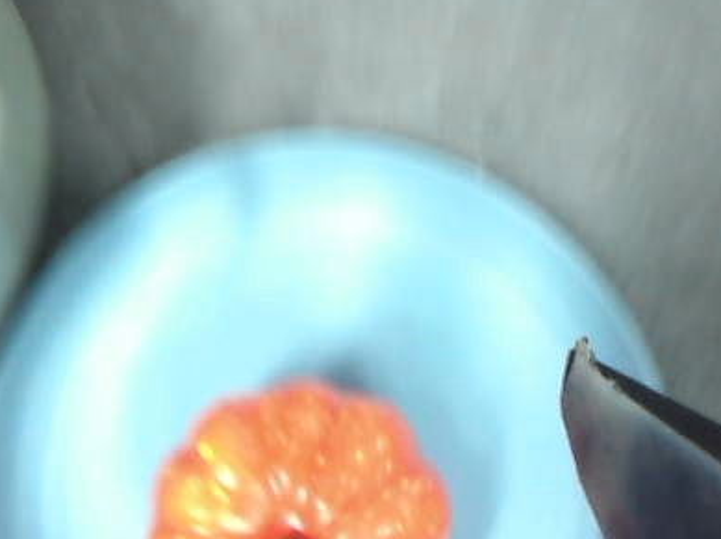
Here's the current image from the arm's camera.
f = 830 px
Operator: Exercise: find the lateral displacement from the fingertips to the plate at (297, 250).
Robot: It's 8 millimetres right.
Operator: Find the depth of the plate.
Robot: Somewhere near 281 millimetres.
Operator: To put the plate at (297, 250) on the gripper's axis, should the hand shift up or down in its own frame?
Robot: It's down in the gripper's frame.
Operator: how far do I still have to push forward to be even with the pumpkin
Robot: Approximately 44 millimetres.
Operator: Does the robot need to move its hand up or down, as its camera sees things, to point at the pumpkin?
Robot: Down, in the camera frame.
